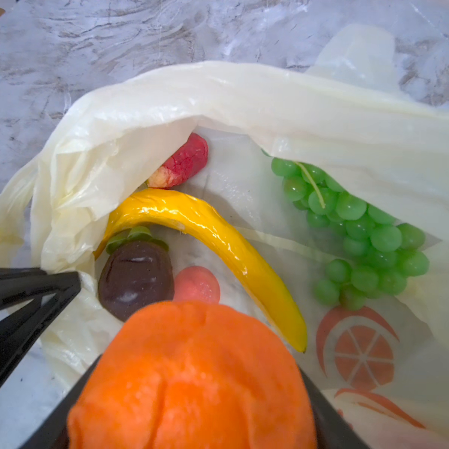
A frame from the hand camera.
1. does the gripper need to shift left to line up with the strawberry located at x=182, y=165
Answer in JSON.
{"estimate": true}
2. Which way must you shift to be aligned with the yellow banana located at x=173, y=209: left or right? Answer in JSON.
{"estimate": "left"}
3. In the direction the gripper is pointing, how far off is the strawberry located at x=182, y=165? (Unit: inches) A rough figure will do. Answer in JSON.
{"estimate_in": 6}
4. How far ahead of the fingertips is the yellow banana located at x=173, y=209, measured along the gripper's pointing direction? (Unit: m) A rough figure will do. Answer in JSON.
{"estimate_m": 0.13}
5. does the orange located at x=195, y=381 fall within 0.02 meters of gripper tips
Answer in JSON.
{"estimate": false}
